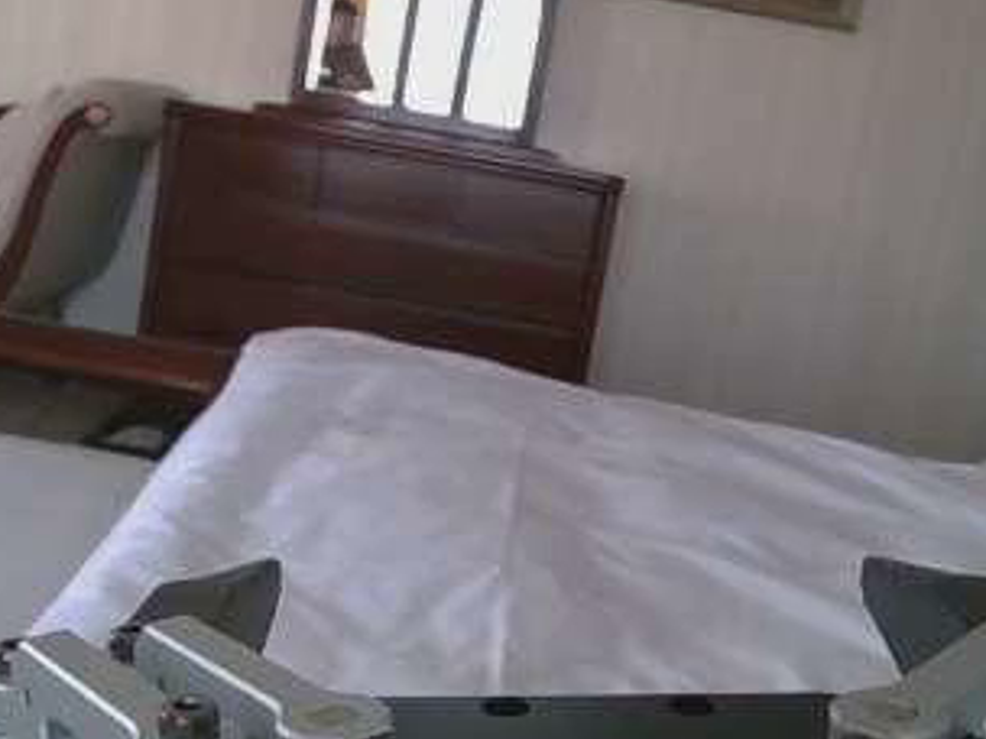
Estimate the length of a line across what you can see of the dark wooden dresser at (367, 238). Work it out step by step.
Physical size ≈ 114.4 cm
Endpoints: (158, 213), (605, 268)
Apparent size = √((605 − 158)² + (268 − 213)²) = 450 px
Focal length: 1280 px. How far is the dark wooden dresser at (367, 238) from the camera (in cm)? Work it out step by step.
Distance from the camera = focal length × physical size / apparent size = 1280 × 114.4 / 450 = 325.4 cm
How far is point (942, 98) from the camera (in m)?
3.684
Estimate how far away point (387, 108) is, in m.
3.634
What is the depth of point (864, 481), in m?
1.545
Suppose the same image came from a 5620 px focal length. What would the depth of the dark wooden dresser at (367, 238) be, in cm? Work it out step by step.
Distance from the camera = focal length × physical size / apparent size = 5620 × 114.4 / 450 = 1428.7 cm
